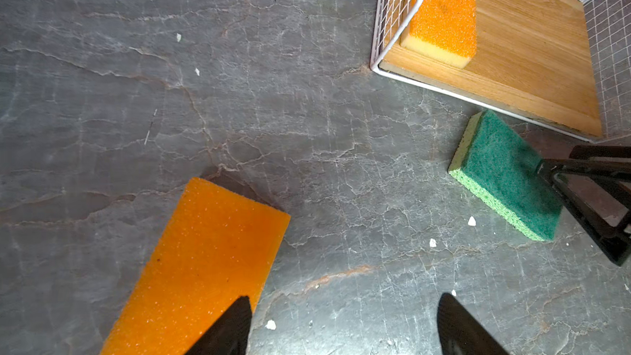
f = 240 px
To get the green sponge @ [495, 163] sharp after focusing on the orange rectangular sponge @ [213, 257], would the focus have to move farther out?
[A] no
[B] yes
B
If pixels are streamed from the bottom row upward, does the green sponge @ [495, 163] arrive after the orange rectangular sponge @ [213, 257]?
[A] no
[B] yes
B
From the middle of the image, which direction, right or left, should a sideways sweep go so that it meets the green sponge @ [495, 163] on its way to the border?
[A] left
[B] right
B
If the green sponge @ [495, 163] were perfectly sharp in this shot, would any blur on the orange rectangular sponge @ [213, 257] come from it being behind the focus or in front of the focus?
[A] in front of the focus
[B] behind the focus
A
